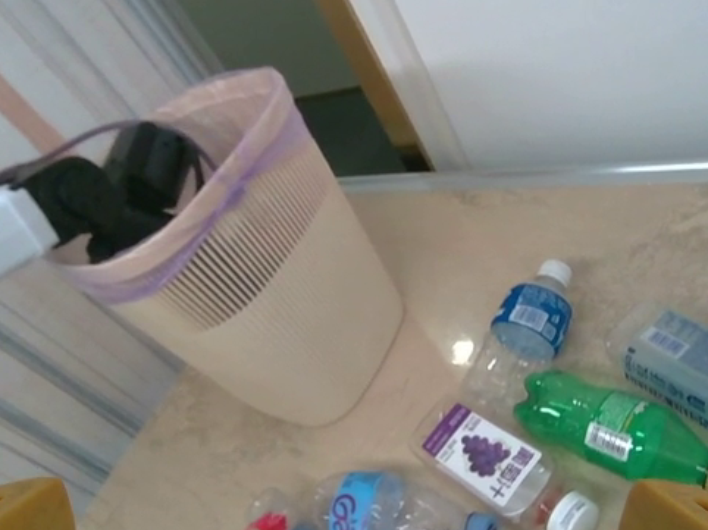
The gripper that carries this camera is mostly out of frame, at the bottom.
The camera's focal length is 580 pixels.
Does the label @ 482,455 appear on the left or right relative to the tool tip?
right
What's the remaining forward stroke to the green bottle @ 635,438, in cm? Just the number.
25
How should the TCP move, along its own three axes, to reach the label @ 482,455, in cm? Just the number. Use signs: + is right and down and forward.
(11, 25, 30)
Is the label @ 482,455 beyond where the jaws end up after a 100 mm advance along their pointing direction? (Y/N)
Y.
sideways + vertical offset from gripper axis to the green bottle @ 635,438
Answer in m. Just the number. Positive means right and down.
(0.20, 0.20)
